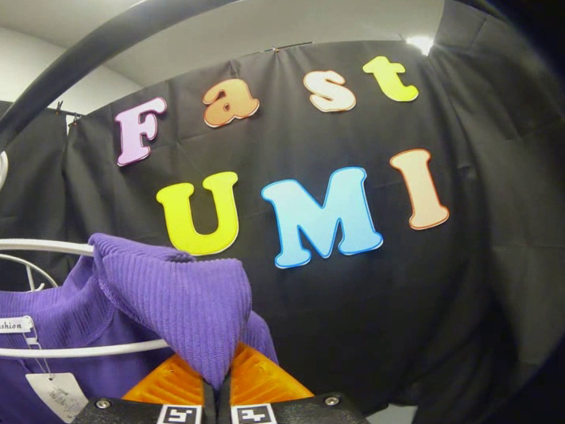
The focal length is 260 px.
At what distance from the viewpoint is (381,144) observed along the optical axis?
34.51 inches

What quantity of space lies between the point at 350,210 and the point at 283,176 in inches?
10.67

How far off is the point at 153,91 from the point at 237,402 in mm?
1400

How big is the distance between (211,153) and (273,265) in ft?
1.801

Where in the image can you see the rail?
(151,14)

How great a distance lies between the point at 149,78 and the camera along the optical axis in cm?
272.5

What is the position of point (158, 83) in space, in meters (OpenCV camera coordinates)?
(-0.588, -0.774, 1.049)

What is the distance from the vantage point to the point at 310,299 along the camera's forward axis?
835 mm

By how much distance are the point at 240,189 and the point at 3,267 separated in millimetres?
1277

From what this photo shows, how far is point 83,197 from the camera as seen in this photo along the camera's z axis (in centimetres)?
95.1

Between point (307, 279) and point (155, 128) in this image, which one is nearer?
point (307, 279)

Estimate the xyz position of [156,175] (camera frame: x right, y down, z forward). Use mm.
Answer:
(-530, -185, 987)

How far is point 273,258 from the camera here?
0.877 metres

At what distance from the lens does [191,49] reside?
2397 millimetres

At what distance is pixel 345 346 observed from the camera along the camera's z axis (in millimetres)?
796

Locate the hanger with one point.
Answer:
[24,349]

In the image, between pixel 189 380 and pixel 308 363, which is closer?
pixel 189 380

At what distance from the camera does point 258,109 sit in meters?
0.966
